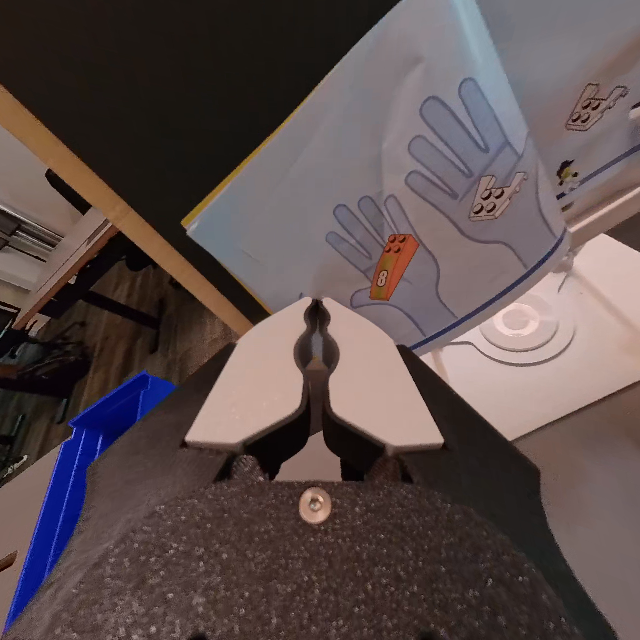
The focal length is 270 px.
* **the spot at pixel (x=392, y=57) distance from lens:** 9 cm
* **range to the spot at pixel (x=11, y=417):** 320 cm
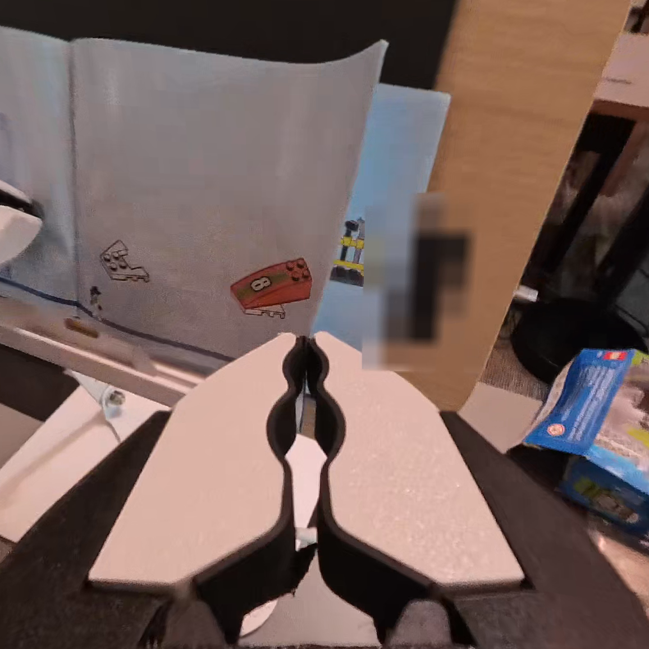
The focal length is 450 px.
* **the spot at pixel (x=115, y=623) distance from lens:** 5 cm
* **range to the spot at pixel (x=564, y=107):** 13 cm
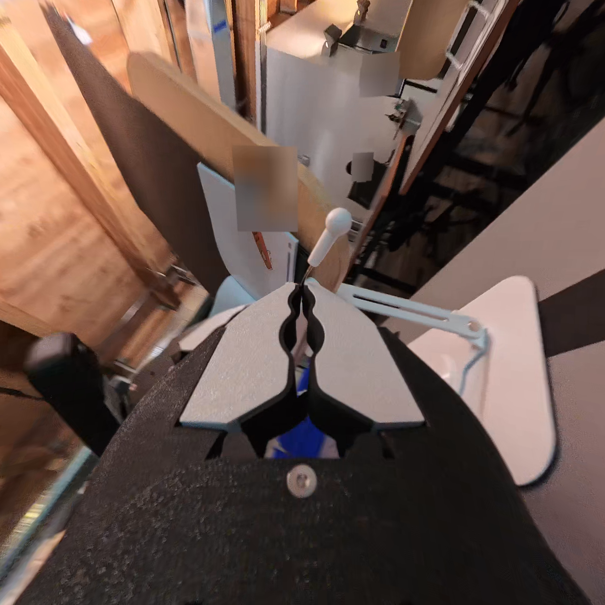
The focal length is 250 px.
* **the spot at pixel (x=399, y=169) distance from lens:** 172 cm
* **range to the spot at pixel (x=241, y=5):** 335 cm
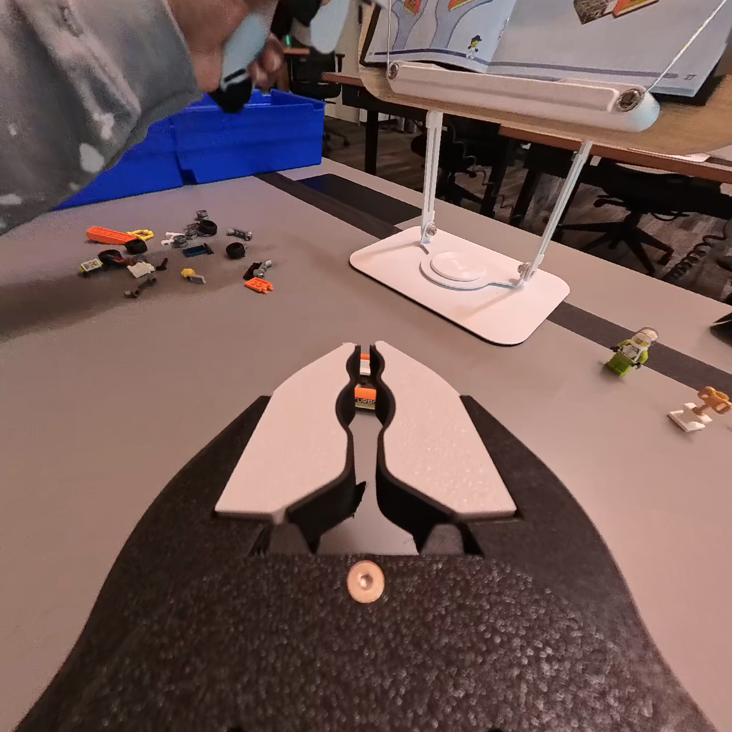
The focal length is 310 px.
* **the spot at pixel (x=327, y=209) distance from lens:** 50 cm
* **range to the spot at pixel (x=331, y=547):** 17 cm
